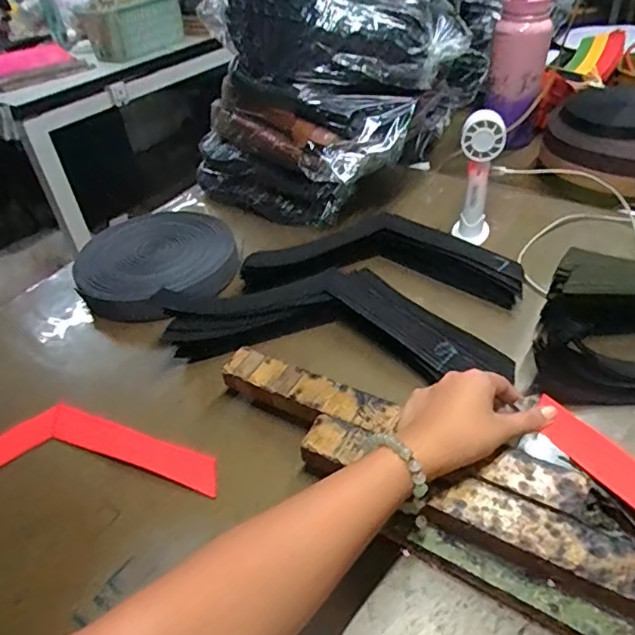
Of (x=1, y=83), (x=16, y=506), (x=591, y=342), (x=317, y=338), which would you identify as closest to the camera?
(x=16, y=506)

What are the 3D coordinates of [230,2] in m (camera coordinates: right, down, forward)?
(-0.111, -0.400, 0.680)

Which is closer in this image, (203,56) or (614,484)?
(614,484)

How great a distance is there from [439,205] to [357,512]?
79.7 cm

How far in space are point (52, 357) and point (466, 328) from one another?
1.657 feet

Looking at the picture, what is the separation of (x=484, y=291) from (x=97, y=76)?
4.524 feet

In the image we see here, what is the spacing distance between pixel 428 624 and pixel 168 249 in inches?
20.03

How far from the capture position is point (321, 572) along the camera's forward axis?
305 millimetres

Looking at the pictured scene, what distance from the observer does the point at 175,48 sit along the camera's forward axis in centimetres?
156.4

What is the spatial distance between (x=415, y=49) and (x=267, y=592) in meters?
0.619

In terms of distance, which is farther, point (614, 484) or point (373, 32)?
point (373, 32)

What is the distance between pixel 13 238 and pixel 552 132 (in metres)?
2.085

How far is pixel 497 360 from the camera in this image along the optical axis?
0.519 metres

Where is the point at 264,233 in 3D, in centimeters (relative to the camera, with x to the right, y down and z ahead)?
(-7.9, -12.6, 79.7)

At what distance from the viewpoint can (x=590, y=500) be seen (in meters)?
0.390

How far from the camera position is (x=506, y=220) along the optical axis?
989 mm

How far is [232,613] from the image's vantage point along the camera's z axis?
0.271 metres

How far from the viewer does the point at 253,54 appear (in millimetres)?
710

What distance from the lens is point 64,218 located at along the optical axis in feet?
6.685

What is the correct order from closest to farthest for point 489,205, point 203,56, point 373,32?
point 373,32 → point 489,205 → point 203,56

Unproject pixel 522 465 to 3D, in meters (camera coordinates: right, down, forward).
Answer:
(0.155, 0.112, 0.405)

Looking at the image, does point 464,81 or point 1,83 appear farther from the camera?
point 1,83

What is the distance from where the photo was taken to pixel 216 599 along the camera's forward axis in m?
0.273
